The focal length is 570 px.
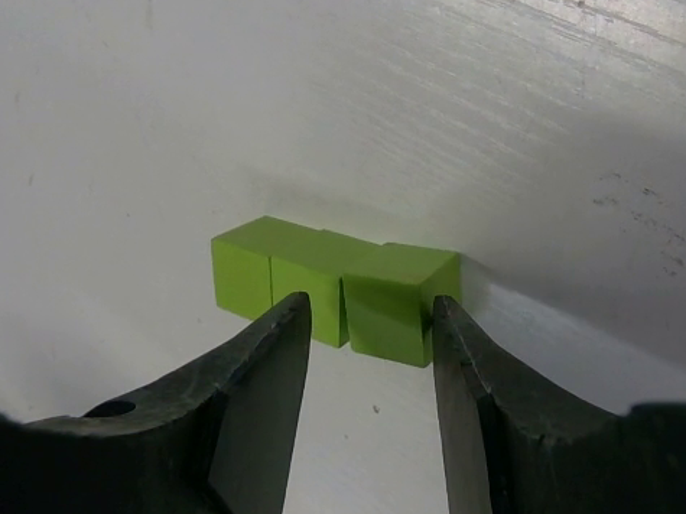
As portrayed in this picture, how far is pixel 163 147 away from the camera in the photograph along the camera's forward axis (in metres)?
0.220

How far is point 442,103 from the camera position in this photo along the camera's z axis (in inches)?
5.77

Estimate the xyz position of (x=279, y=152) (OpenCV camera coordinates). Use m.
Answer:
(-0.020, -0.034, 0.187)

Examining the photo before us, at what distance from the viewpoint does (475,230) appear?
0.505ft

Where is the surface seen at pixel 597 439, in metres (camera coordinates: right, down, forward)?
(0.019, 0.013, 0.040)

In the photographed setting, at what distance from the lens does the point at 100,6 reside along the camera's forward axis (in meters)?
0.213

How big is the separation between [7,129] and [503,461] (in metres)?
0.300

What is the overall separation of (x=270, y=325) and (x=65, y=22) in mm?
180

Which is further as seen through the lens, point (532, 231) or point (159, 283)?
point (159, 283)

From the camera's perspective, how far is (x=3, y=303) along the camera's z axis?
0.361m

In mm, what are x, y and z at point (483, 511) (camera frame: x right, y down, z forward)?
(18, 32, 71)

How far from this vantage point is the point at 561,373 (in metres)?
0.154

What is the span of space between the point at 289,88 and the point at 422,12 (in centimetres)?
5.1

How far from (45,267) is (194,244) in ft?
0.419

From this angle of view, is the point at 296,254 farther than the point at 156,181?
No

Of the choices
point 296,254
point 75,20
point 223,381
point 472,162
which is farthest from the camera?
point 75,20

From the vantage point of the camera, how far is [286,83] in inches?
6.88

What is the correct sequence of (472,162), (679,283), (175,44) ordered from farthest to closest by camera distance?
1. (175,44)
2. (472,162)
3. (679,283)

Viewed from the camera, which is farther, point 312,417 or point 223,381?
point 312,417

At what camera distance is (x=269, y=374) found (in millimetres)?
107

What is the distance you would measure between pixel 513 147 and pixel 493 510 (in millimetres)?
98

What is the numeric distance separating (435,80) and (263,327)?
0.078 meters

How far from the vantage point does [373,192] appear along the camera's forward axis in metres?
0.170
